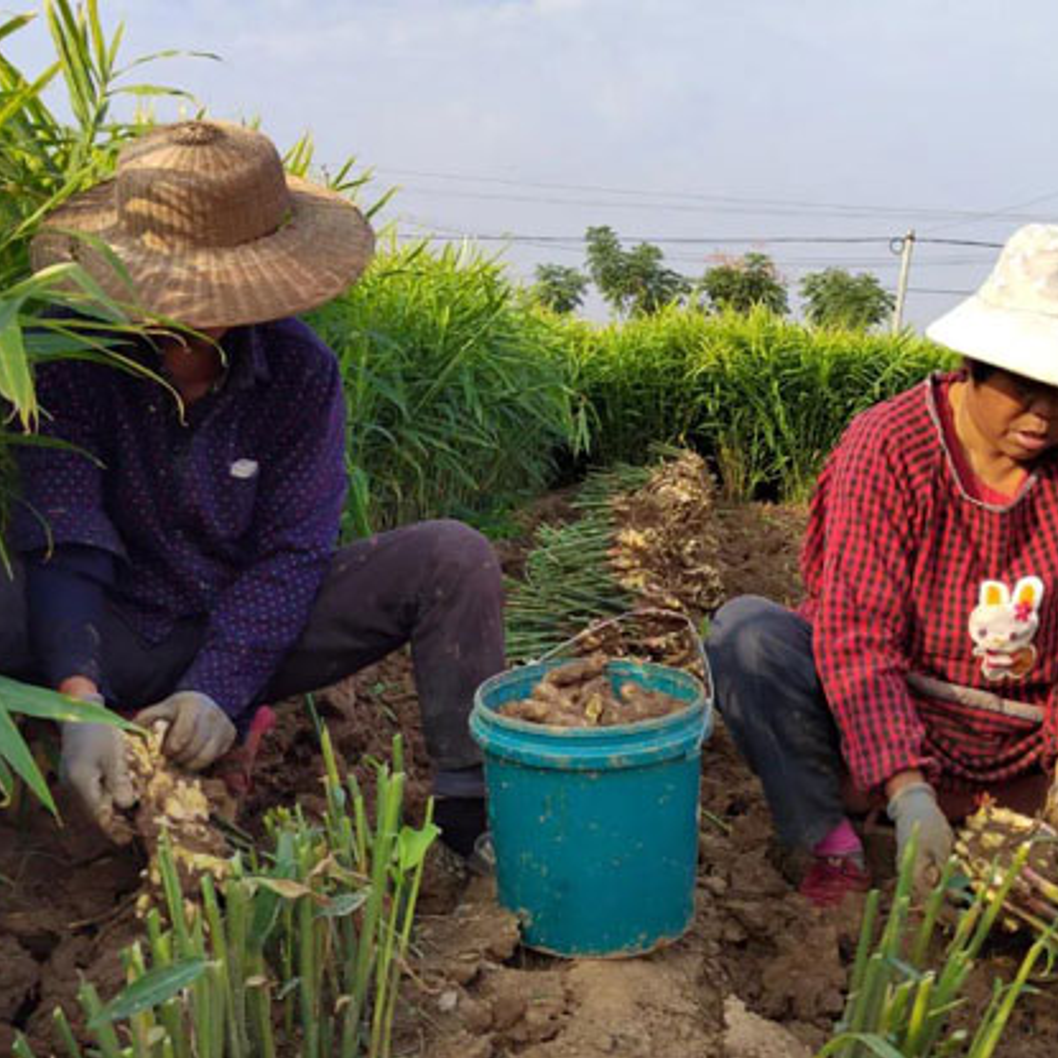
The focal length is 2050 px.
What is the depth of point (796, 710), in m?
2.609
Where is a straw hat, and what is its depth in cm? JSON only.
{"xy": [210, 230], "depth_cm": 243.8}
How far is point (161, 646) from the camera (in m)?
2.601
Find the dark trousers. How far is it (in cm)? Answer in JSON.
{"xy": [138, 674], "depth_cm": 257.9}
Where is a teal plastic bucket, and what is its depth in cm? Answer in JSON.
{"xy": [595, 817], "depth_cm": 233.5}
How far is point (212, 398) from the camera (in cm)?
256.7
